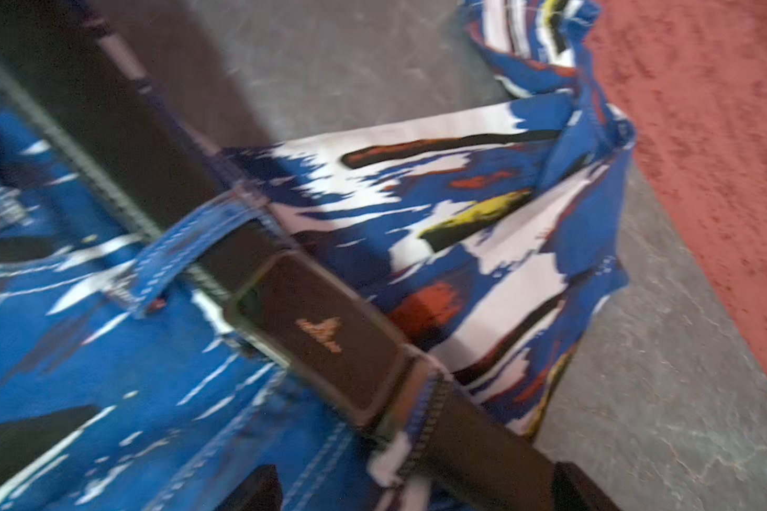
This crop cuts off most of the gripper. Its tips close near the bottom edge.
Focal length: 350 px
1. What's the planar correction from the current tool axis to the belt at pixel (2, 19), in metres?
Shift 0.144 metres left and 0.111 metres up.
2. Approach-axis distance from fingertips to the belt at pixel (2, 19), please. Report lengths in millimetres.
84 millimetres ahead.
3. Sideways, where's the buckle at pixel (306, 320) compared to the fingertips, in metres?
It comes to 0.048 metres left.
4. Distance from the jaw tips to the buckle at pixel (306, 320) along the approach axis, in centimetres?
Close to 6.8 centimetres.
